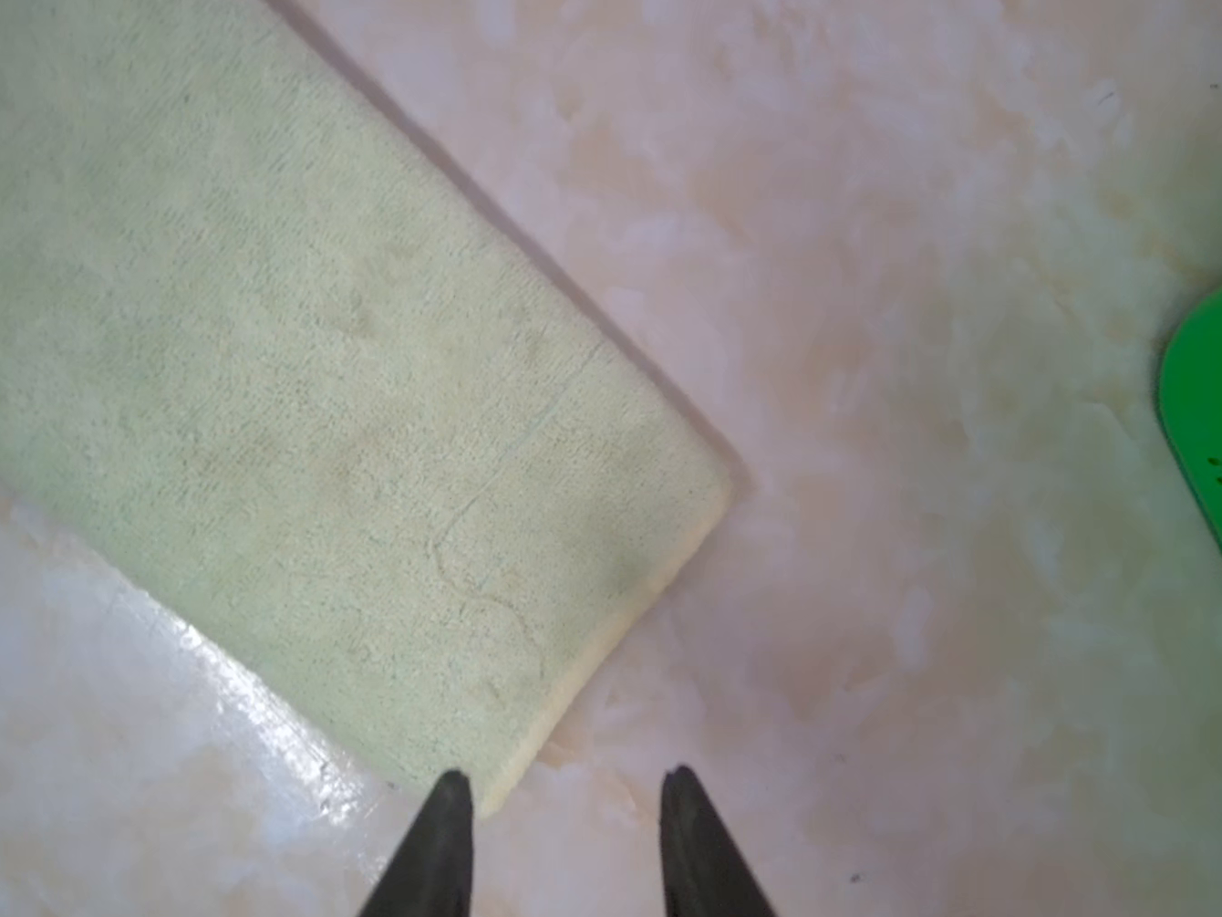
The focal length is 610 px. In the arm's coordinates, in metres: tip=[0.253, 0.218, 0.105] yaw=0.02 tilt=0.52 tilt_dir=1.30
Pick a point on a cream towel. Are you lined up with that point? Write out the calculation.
Cream towel: pixel (48, 182)
Where the gripper would land: (509, 651)
Error right in the picture ~ -0.116 m
Error up in the picture ~ 0.117 m
Picture right, in the arm's axes = (cos(yaw), sin(yaw)) = (cos(0.02), sin(0.02)) = (1.000, 0.020)
Picture up, in the arm's axes = (-sin(yaw), cos(yaw)) = (-0.020, 1.000)
Move = error right * picture right + error up * picture up = -0.116 * (1.000, 0.020) + 0.117 * (-0.020, 1.000) = (-0.118, 0.115) m
Target = tip + move = (0.253, 0.218) + (-0.118, 0.115) = (0.135, 0.333) m
Distance to move = sqrt((-0.118)**2 + 0.115**2) = 0.165 m
Lined up (within 0.02 m)? 0.165 >= 0.02, so no
